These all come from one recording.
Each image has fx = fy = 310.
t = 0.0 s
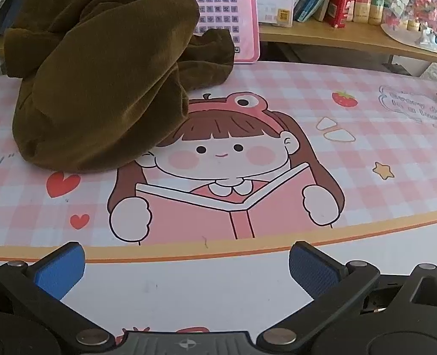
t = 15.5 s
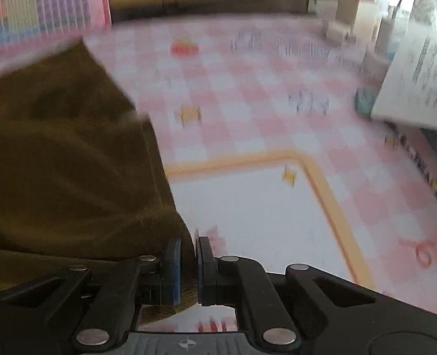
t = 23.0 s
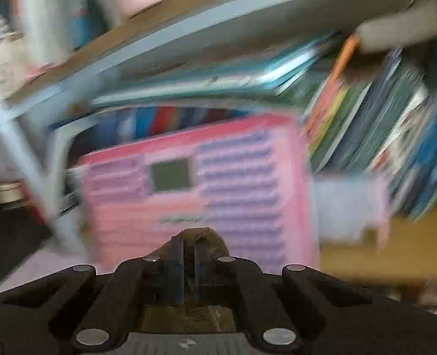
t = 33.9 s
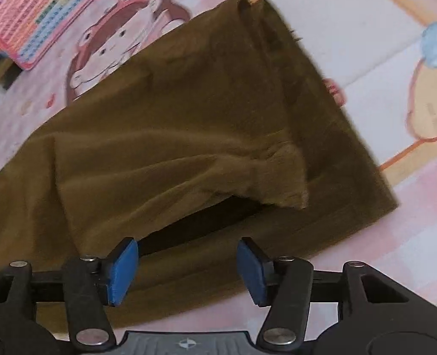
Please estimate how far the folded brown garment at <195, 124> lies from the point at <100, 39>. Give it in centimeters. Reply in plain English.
About 26.2 cm.
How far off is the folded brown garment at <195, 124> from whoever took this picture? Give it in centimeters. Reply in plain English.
It's roughly 23.0 cm from the lens.
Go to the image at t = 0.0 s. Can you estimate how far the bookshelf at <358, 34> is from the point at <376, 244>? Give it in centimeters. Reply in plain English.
Just about 43.8 cm.
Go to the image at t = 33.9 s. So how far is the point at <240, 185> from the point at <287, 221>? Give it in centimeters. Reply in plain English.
Close to 4.3 cm.
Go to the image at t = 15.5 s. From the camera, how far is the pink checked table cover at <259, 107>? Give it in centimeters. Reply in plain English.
The camera is 30.9 cm from the pink checked table cover at <259, 107>.
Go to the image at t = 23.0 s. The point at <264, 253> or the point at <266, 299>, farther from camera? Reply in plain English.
The point at <264, 253>.
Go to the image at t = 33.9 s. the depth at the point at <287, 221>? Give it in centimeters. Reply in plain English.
Maybe 17.6 cm.
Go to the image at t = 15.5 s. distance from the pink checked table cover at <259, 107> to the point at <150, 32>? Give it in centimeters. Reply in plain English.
About 23.0 cm apart.
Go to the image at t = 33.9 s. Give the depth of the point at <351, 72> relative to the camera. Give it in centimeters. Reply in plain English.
It's 19.0 cm away.
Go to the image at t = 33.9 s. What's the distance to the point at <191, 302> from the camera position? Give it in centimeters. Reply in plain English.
Looks like 19.1 cm.
